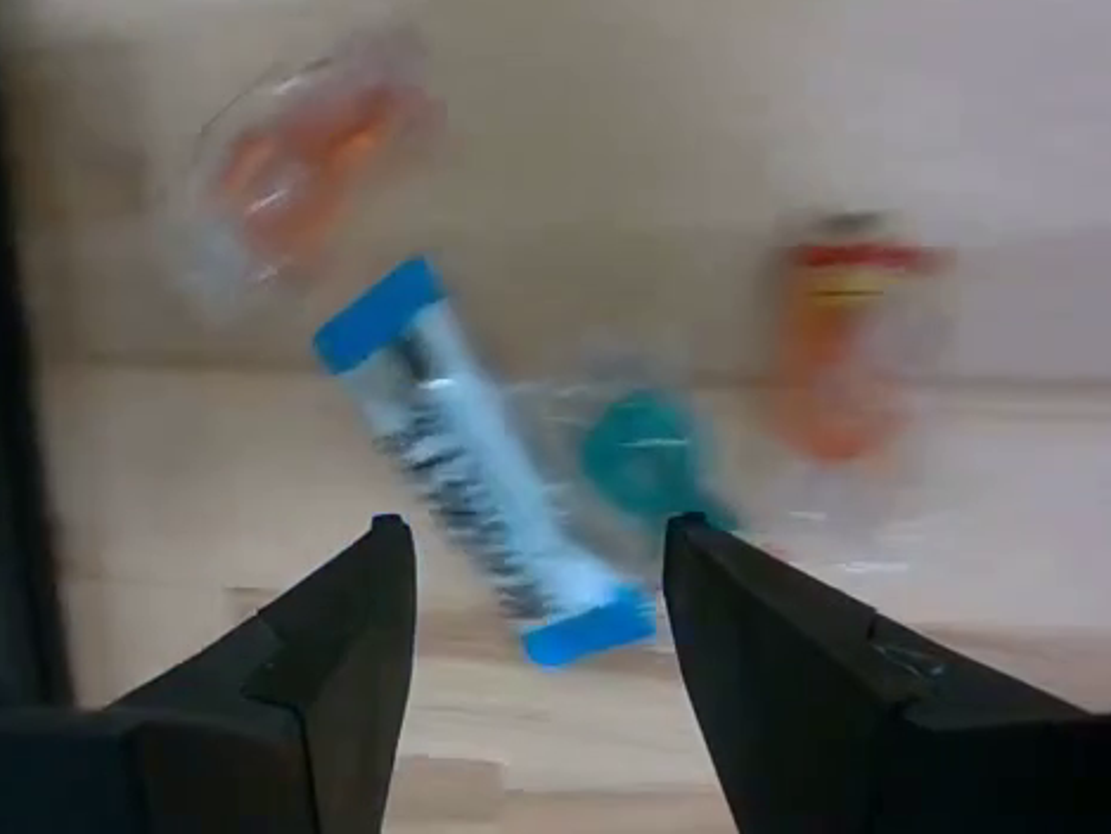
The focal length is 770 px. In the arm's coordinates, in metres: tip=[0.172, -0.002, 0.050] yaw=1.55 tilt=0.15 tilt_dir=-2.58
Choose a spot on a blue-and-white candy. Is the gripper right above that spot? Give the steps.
Blue-and-white candy: at (467, 475)
Going straight down, the gripper lands at: (543, 440)
Error right in the picture ~ -0.015 m
Error up in the picture ~ -0.005 m
Picture right, in the arm's axes = (cos(yaw), sin(yaw)) = (cos(1.55), sin(1.55)) = (0.021, 1.000)
Picture up, in the arm's axes = (-sin(yaw), cos(yaw)) = (-1.000, 0.021)
Move = error right * picture right + error up * picture up = -0.015 * (0.021, 1.000) + (-0.005) * (-1.000, 0.021) = (0.005, -0.015) m
Goal = tip + move = (0.172, -0.002) + (0.005, -0.015) = (0.177, -0.017) m
Distance to move = sqrt(0.005**2 + (-0.015)**2) = 0.016 m
Lined up (within 0.02 m)? 0.016 < 0.02, so yes
